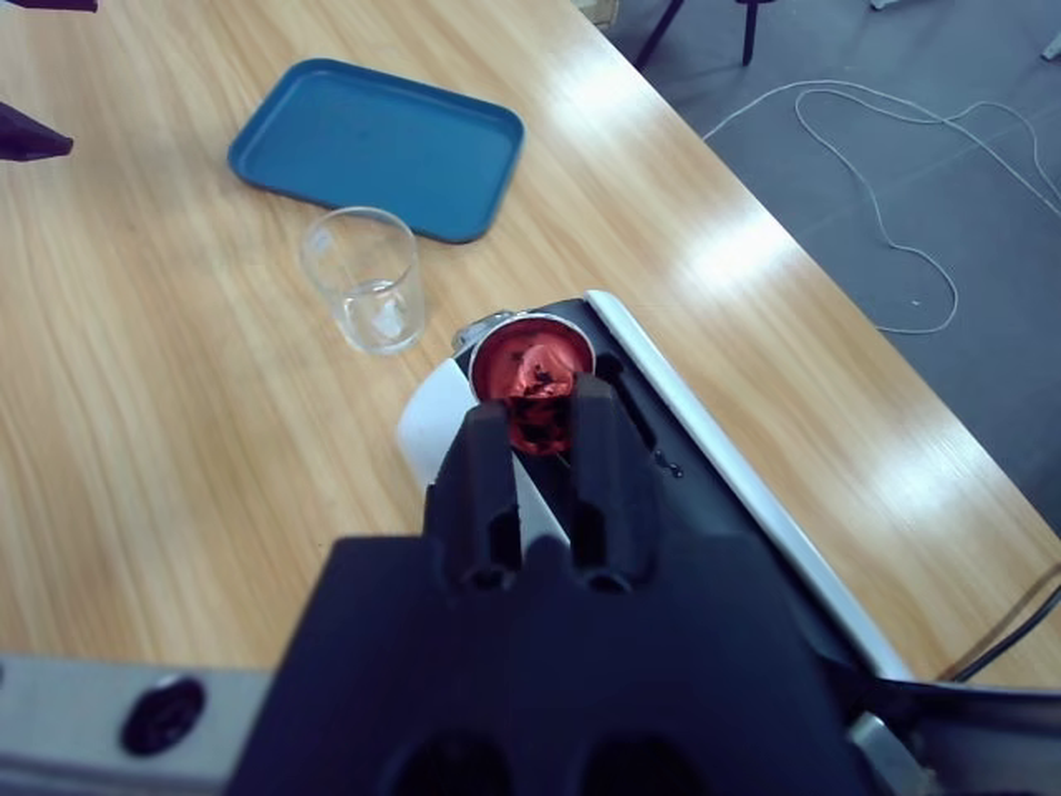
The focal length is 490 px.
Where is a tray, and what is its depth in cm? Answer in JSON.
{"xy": [343, 133], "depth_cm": 45.9}
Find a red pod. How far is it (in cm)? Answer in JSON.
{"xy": [528, 360], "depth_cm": 12.1}
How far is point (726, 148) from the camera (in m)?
1.59
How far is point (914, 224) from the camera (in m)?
1.57
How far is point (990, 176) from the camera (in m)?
1.72
